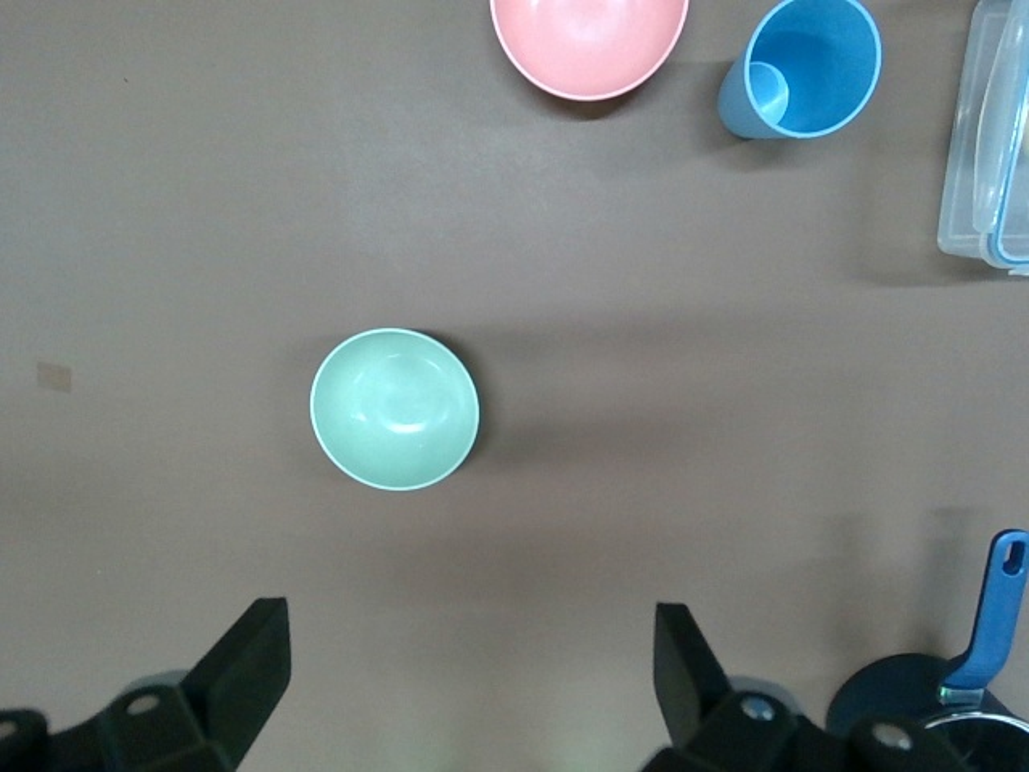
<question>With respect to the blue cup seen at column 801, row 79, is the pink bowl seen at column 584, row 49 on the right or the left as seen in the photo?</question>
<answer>left</answer>
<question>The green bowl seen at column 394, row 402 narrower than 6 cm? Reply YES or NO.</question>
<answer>NO.</answer>
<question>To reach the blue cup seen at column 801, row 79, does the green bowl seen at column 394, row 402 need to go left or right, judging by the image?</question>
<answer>right</answer>
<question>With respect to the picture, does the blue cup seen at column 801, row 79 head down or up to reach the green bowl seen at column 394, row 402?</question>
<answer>down</answer>
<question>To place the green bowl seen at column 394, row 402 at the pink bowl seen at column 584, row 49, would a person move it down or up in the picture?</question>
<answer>up</answer>
